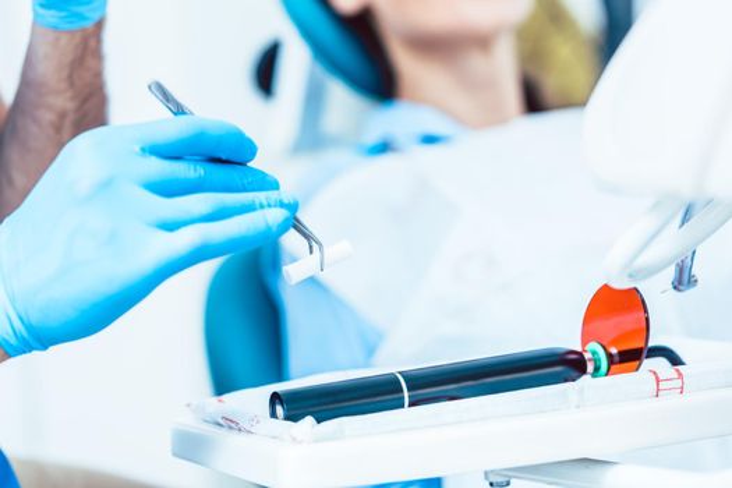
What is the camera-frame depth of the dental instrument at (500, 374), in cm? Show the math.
Opposite edges: (271, 392), (649, 330)
True size across the view ≈ 18.2 cm
Apparent size = sqrt((649 - 271)^2 + (392 - 330)^2) = 383 px
Focal length ≈ 2300 px
Distance = focal length * true size / apparent size = 2300 * 18.2 / 383 = 109.3 cm
